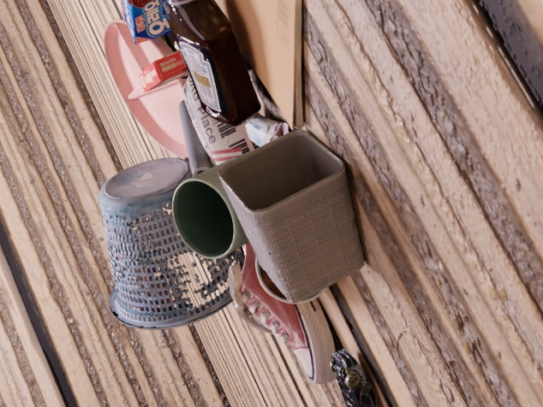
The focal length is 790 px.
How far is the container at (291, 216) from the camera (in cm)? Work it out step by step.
Edges: (268, 143), (334, 283)
Physical size ~ 13.7 cm
Size in pixels = sqrt((334 - 268)**2 + (283 - 143)**2) = 155 px
Depth = focal length * physical size / size in pixels = 790 * 13.7 / 155 = 69.8 cm
